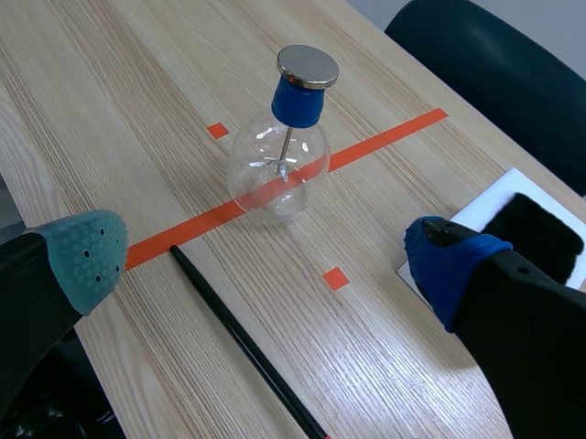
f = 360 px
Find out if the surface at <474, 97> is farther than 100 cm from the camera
No.

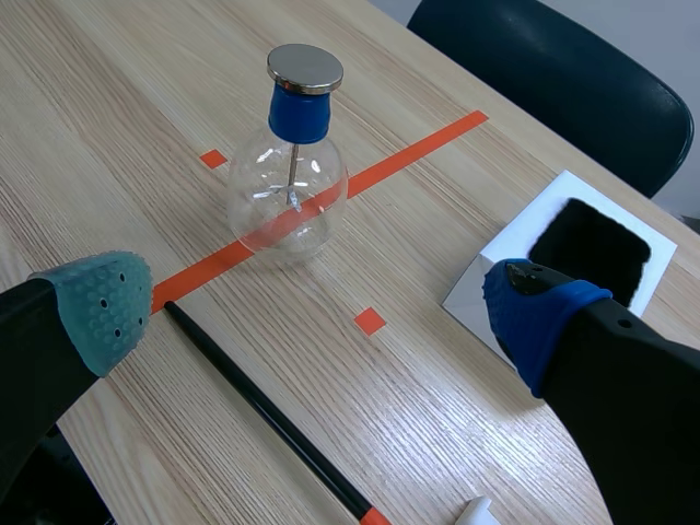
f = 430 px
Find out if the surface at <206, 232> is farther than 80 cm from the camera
No.

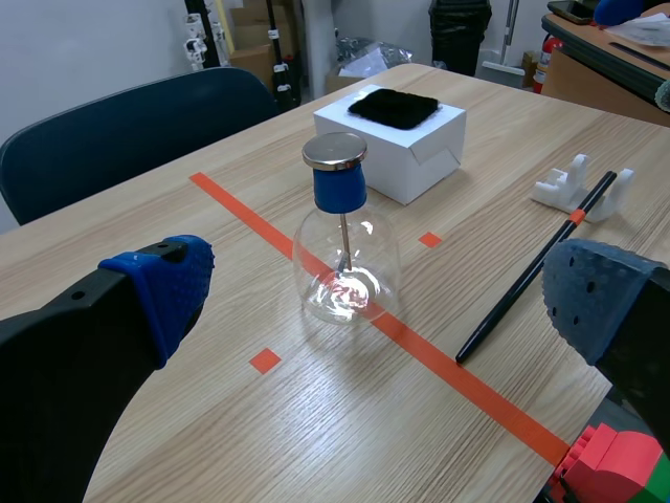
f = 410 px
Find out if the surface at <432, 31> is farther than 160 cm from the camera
Yes.

